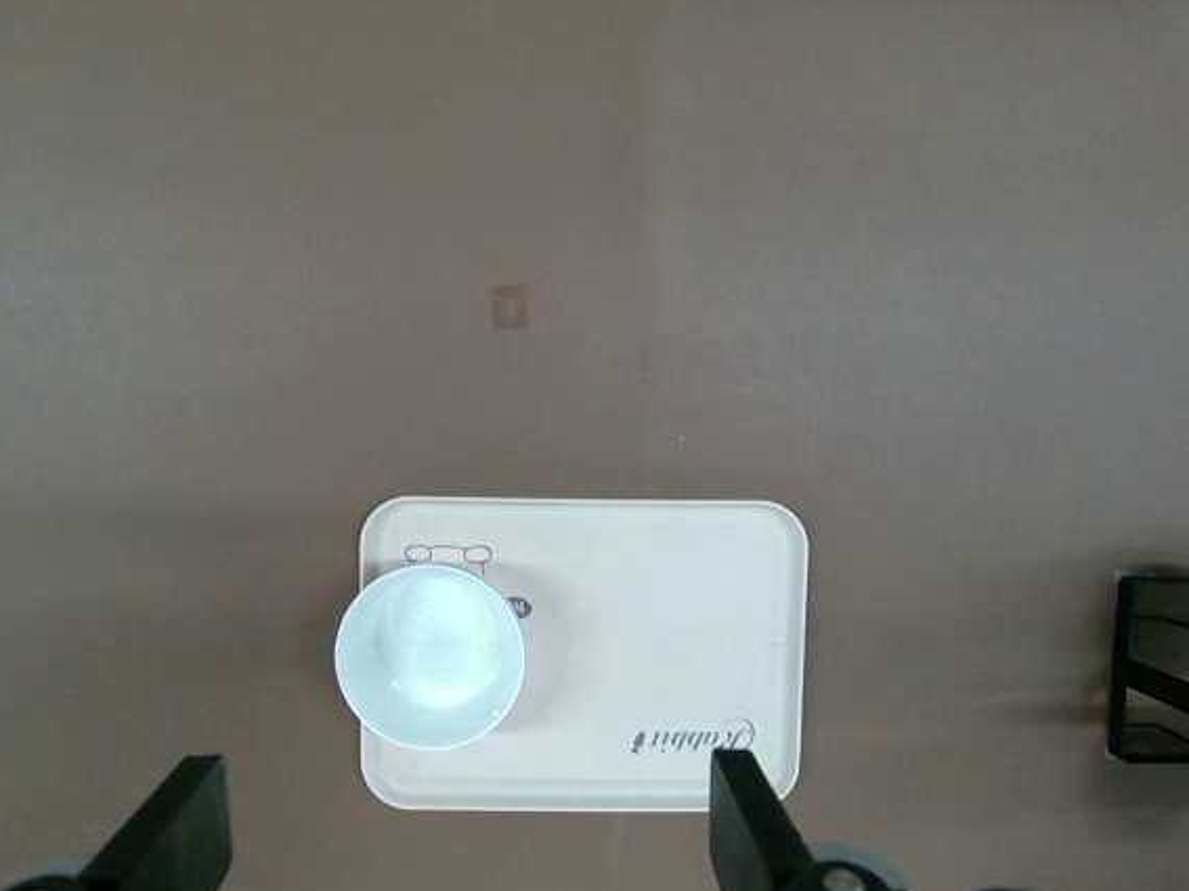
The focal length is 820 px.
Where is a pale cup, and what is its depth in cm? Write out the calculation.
Pixel: (433, 655)
Endpoints: (334, 658), (525, 658)
Span in pixels = 525 - 334 = 191 px
True span ≈ 12.0 cm
Depth = focal length * true span / span in pixels = 820 * 12.0 / 191 = 51.5 cm
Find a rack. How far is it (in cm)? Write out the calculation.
Pixel: (1150, 674)
Endpoints: (1147, 569), (1147, 764)
Span in pixels = 764 - 569 = 195 px
True span ≈ 13.7 cm
Depth = focal length * true span / span in pixels = 820 * 13.7 / 195 = 57.6 cm
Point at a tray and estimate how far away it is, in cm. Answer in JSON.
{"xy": [665, 617], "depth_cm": 56.5}
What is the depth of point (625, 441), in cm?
55.8
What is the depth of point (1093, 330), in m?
0.554
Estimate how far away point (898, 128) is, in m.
0.543
